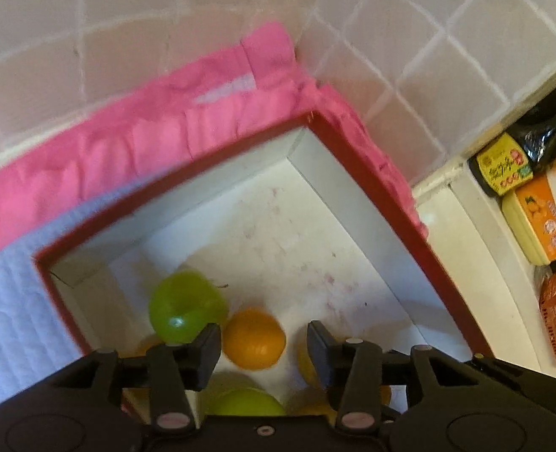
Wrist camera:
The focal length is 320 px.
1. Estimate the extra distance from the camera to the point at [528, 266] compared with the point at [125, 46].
0.23 metres
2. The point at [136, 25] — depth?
0.17 metres
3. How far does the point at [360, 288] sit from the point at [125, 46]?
0.27 metres
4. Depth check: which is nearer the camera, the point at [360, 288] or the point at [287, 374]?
the point at [287, 374]
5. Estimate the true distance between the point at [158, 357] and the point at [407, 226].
0.20 metres
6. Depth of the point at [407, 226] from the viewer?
0.22 metres
